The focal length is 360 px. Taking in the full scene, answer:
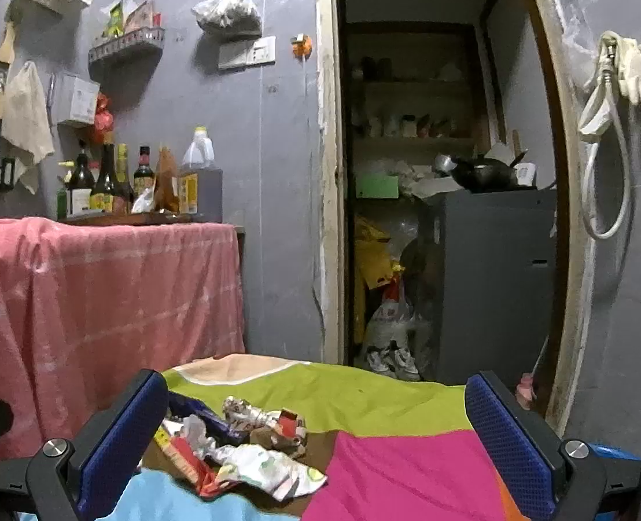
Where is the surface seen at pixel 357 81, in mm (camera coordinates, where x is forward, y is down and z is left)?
(2059, -1141, -238)

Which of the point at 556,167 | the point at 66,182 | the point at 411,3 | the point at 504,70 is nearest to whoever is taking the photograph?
the point at 66,182

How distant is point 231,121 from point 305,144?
22.2cm

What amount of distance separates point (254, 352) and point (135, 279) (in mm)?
539

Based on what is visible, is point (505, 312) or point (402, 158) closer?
point (505, 312)

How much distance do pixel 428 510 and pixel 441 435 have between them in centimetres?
11.8

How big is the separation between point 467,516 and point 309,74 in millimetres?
971

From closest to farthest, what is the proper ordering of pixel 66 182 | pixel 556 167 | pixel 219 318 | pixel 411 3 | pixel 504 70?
1. pixel 219 318
2. pixel 66 182
3. pixel 556 167
4. pixel 504 70
5. pixel 411 3

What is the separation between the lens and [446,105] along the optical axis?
199.1cm

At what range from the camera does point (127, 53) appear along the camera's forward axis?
34.26 inches

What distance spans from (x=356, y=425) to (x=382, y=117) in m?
2.022

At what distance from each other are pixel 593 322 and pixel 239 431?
978 mm

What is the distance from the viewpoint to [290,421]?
0.349 meters

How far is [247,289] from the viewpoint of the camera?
942 millimetres

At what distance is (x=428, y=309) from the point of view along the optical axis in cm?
146.6

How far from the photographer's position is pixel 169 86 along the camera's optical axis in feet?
3.033

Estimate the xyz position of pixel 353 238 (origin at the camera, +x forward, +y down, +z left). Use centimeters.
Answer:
(170.2, -10.7, -15.9)

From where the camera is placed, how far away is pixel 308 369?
55.3 cm

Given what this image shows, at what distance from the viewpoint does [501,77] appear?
1.634m

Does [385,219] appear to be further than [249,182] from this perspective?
Yes

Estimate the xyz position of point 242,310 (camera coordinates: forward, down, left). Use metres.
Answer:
(0.949, 0.136, 0.213)

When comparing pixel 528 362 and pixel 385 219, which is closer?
pixel 528 362

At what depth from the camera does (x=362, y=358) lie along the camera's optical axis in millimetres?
1752
